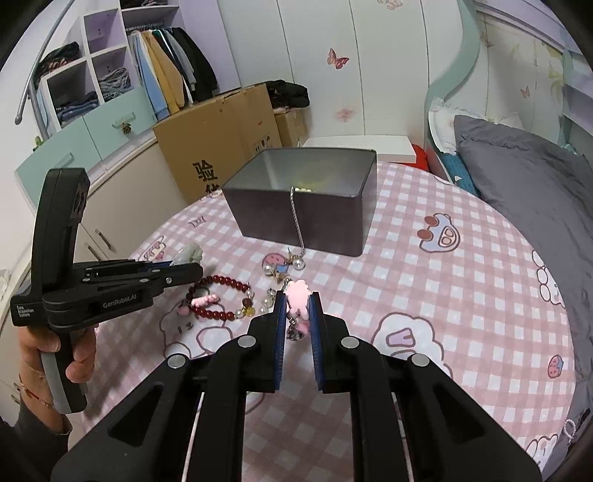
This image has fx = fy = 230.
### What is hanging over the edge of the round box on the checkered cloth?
The box is rectangular; a chain hangs over its edge.

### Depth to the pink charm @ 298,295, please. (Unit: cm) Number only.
13.0

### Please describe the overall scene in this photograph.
The photograph shows a bedroom-like space in which two black gripper jaws extend over a surface covered with a pink and white checkered cloth, where beaded jewelry lies near an open dark box. A hand at the left holds a black handheld device. Behind them are a cardboard box, shelves with folded and hanging clothes, a wall with butterfly decorations, and gray bedding on the right.

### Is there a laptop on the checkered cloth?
No, there is no laptop visible on the checkered cloth.

